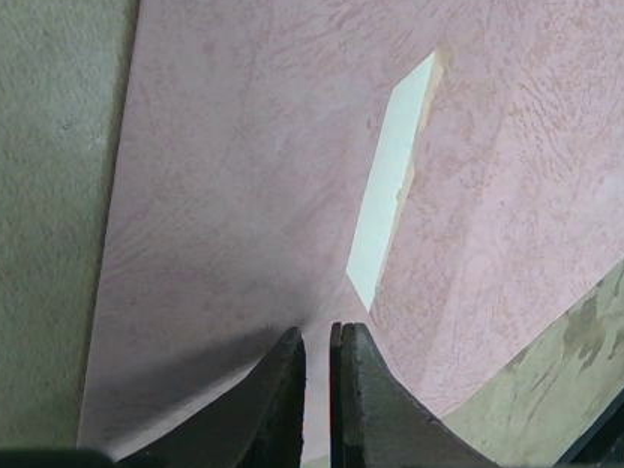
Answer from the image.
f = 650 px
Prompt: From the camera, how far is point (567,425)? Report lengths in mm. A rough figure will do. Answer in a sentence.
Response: From the lens, point (567,425) is about 306 mm away.

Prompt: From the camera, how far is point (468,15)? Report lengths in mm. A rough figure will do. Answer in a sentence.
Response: From the lens, point (468,15) is about 157 mm away.

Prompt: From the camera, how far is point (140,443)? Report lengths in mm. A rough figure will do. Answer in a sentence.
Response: From the lens, point (140,443) is about 143 mm away.

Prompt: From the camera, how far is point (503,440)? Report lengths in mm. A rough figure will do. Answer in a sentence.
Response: From the lens, point (503,440) is about 265 mm away.

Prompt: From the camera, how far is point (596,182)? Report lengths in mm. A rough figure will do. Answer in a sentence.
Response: From the lens, point (596,182) is about 228 mm away.

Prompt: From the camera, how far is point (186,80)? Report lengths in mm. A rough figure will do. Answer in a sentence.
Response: From the lens, point (186,80) is about 119 mm away.

